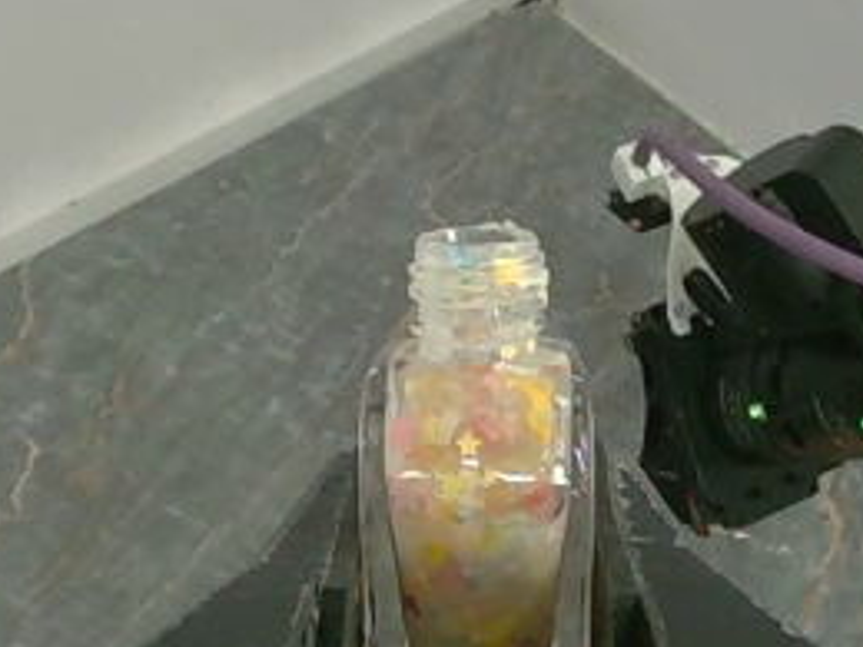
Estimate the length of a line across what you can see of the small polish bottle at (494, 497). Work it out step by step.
Actual span ≈ 2.0 cm
Endpoints: (363, 497), (592, 497)
Span in pixels = 592 - 363 = 229 px
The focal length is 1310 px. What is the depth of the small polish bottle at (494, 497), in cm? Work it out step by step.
Depth = focal length * actual span / span in pixels = 1310 * 2.0 / 229 = 11.4 cm
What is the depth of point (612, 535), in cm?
12.9
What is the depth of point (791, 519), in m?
0.707
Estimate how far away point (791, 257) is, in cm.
44.4
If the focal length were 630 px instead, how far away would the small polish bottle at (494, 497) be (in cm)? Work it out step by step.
Depth = focal length * actual span / span in pixels = 630 * 2.0 / 229 = 5.5 cm
